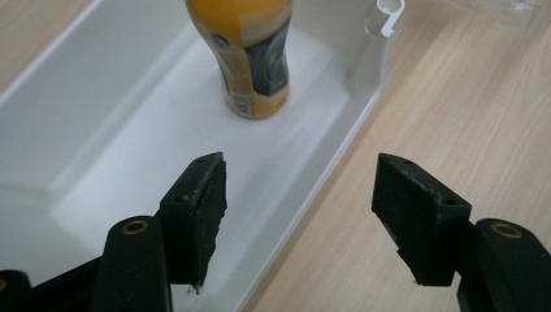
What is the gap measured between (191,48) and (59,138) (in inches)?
5.68

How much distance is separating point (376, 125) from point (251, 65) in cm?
13.6

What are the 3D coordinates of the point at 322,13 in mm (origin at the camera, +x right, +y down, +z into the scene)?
(42, -125, 247)

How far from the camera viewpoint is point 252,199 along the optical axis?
0.801ft

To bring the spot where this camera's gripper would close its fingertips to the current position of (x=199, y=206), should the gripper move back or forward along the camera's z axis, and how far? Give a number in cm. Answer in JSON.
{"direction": "back", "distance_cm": 4.0}

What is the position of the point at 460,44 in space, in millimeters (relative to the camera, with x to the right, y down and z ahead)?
(182, -109, 275)

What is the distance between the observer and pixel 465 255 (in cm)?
6.9

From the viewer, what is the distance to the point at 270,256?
206 millimetres

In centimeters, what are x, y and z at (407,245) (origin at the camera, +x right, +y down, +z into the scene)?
(3.9, 2.6, 8.2)

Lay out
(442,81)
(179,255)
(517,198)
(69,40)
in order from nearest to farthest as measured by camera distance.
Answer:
(179,255) < (69,40) < (517,198) < (442,81)

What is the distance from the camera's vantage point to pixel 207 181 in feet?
0.270

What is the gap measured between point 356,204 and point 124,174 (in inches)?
8.21

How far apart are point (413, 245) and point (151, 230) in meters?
0.069

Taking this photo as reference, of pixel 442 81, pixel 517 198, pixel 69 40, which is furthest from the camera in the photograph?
pixel 442 81

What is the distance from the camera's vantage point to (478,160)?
0.805 feet

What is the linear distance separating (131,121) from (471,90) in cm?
32.2

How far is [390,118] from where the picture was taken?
0.847 ft

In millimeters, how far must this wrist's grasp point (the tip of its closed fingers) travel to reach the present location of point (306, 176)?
127

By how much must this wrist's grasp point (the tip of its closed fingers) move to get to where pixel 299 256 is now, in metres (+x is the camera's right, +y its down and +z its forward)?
(0.010, 0.075, 0.119)

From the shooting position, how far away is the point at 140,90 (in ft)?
0.901

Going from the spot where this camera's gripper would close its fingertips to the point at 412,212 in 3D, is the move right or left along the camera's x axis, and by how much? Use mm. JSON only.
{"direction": "right", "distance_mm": 29}

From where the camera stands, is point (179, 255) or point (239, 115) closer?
point (179, 255)

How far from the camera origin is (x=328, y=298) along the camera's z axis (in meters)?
0.224

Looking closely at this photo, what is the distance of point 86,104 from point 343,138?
220 millimetres

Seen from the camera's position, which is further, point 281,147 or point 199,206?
point 281,147

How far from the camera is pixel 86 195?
251 mm

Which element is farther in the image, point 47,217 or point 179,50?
point 179,50
